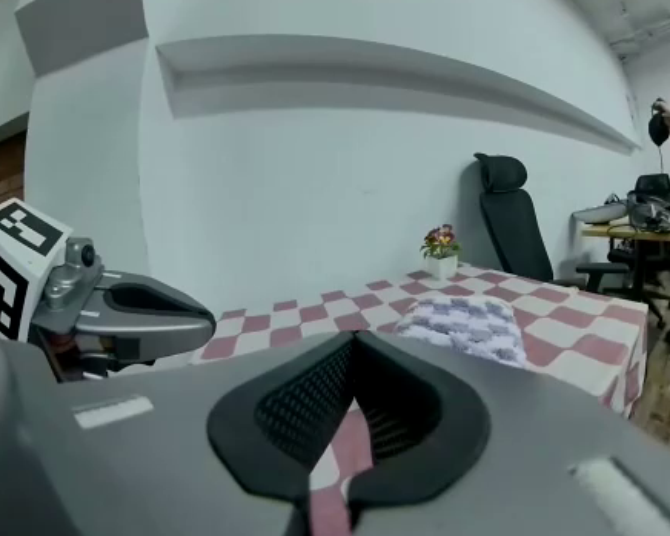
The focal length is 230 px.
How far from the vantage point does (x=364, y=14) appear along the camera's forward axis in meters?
0.42

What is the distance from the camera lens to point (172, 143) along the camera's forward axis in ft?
1.74

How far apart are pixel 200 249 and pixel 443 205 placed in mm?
839

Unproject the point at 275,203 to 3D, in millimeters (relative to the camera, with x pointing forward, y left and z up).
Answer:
(653, 176, 184)

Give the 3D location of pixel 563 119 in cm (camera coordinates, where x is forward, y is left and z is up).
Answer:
(93.5, -157.5, 94.2)

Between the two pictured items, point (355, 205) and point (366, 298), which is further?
point (355, 205)

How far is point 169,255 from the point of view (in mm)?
526

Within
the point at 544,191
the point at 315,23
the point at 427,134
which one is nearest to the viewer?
the point at 315,23

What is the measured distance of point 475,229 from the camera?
86.3 centimetres

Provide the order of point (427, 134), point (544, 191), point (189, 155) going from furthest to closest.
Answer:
1. point (544, 191)
2. point (427, 134)
3. point (189, 155)

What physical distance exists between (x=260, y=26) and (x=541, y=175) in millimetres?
1483

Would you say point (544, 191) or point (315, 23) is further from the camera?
point (544, 191)

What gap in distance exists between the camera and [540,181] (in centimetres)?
94.1

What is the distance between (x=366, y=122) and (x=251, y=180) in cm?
41.9

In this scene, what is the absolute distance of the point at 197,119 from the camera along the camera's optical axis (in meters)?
0.54

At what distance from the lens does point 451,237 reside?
59.8 centimetres

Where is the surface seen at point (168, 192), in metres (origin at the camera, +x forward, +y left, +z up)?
(0.520, 0.440, 0.176)

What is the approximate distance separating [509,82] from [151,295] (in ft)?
4.24

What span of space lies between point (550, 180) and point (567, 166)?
322 mm

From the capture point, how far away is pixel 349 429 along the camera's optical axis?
0.817 ft

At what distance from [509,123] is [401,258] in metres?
0.91

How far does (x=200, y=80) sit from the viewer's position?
50.7cm
